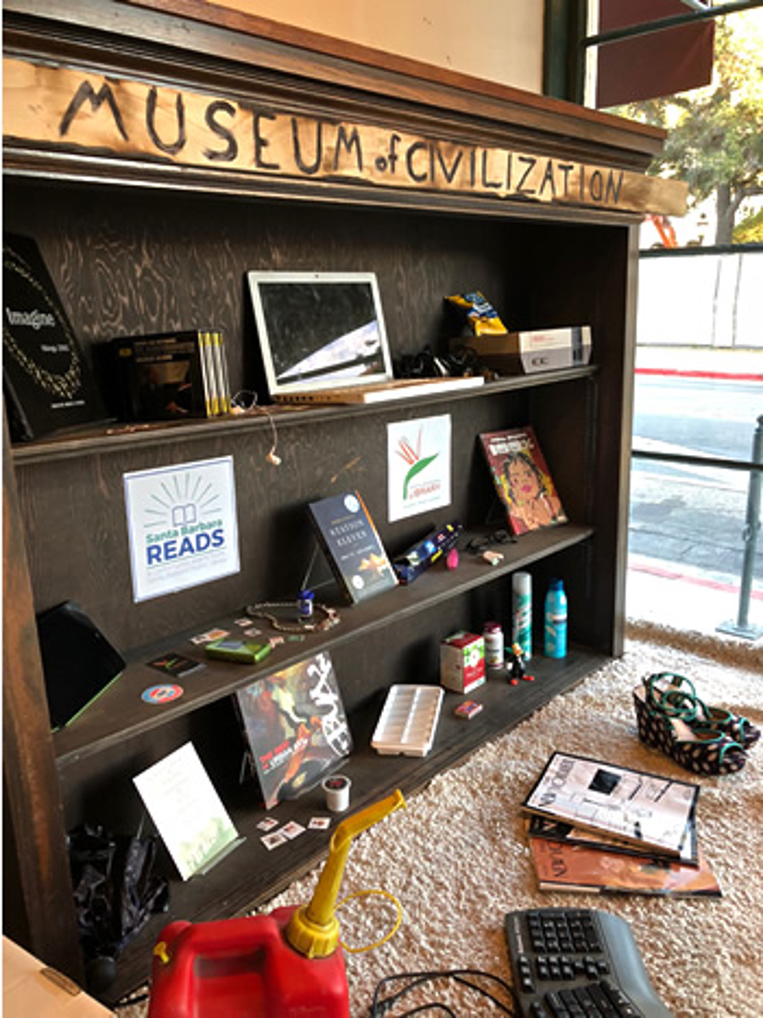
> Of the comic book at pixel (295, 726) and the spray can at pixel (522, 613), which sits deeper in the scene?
The spray can is the more distant one.
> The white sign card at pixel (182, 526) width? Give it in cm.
Roughly 23 centimetres.
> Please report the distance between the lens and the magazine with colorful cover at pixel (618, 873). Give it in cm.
Maybe 191 centimetres.
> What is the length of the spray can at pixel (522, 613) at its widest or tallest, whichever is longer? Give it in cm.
It's 18 centimetres long.
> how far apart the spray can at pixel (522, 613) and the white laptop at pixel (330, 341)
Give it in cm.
Approximately 75 centimetres.
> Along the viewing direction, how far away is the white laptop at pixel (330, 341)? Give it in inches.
That's 85 inches.
